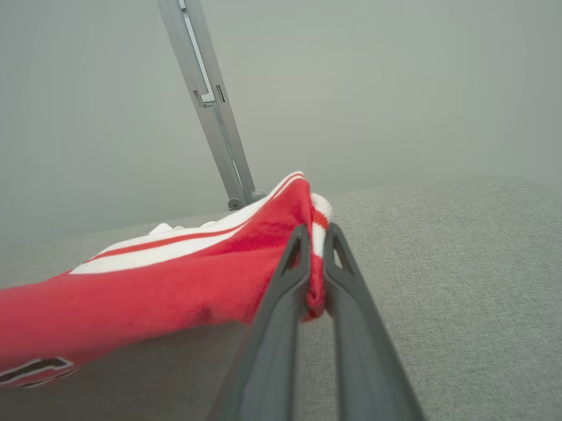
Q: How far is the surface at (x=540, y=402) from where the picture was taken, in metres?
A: 0.154 m
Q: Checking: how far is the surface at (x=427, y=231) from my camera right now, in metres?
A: 0.299 m
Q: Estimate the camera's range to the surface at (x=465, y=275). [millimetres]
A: 240 mm
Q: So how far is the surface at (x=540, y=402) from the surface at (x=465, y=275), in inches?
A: 4.1 in
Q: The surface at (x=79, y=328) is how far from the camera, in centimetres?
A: 11.0 cm
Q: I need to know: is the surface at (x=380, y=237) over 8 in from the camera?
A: yes
